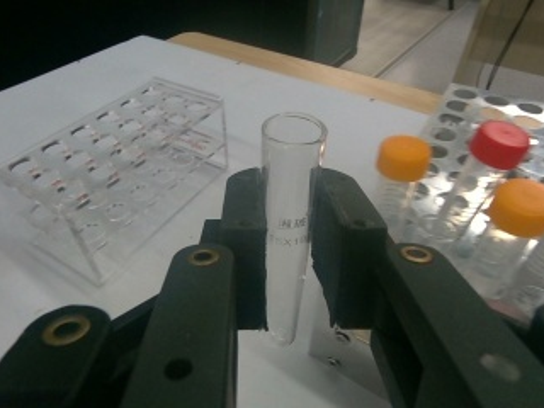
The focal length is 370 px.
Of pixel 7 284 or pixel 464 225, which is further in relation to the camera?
pixel 7 284

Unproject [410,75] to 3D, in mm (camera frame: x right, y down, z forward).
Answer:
(786, -731, 2121)

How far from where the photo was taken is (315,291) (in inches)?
9.97

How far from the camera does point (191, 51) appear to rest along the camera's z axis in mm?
548

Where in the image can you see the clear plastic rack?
(113, 165)

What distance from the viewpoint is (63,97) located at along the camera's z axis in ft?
1.46

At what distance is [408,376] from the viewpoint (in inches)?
2.78

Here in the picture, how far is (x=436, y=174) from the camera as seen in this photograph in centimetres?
22.8

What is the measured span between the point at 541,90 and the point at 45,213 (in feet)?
7.94

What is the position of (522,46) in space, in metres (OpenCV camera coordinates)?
(0.856, -0.538, 1.280)

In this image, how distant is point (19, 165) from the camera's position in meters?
0.24

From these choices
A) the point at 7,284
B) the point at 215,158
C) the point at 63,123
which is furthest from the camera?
the point at 63,123

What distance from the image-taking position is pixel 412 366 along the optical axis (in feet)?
0.24

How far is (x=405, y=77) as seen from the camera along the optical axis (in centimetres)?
210.8

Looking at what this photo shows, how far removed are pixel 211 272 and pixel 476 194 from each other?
14.3 centimetres

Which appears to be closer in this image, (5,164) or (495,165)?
(495,165)

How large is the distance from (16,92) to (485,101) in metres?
0.52

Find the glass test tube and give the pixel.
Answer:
[289,223]

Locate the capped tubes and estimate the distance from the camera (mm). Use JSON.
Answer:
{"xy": [498, 204], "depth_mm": 136}

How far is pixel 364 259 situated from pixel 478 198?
0.379 feet
